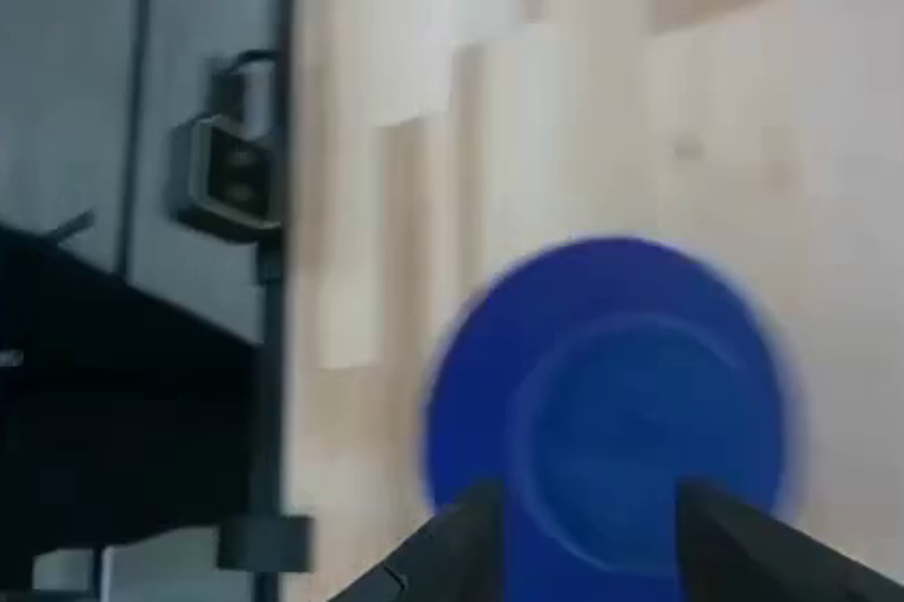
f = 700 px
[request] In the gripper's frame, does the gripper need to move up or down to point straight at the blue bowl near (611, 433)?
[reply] Down.
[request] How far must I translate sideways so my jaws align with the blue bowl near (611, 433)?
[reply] Right by 20 mm.
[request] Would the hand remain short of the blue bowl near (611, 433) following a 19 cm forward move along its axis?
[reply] No.
